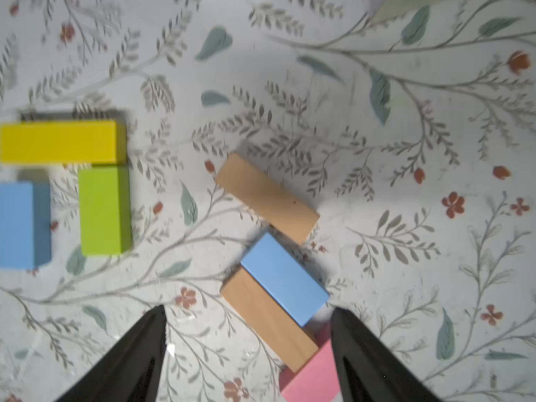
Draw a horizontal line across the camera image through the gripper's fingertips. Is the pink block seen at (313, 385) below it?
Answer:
Yes.
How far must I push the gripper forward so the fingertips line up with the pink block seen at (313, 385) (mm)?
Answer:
Approximately 28 mm.
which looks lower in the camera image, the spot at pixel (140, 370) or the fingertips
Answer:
The spot at pixel (140, 370).
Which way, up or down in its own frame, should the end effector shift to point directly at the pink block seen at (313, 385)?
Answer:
Down.
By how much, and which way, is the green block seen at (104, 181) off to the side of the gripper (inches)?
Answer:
Left: 4 in.
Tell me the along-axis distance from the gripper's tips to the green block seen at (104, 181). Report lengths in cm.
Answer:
Approximately 9 cm.
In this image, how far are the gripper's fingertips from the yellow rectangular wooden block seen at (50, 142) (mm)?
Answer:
Approximately 186 mm.
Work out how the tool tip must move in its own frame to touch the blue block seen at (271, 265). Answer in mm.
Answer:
Right: 13 mm; down: 32 mm; forward: 64 mm.
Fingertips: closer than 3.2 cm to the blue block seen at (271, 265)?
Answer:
No.
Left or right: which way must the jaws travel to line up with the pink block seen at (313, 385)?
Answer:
Right.
